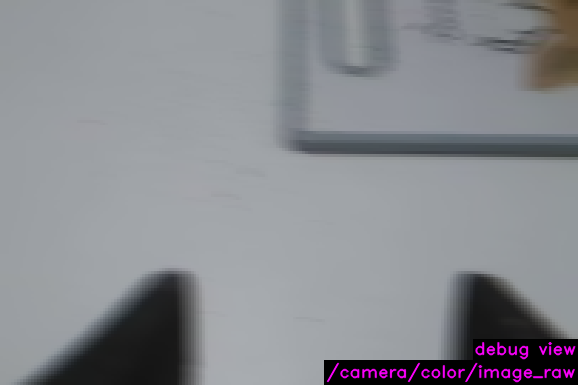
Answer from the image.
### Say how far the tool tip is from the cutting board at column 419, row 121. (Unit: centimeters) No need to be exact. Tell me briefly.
approx 32 centimeters

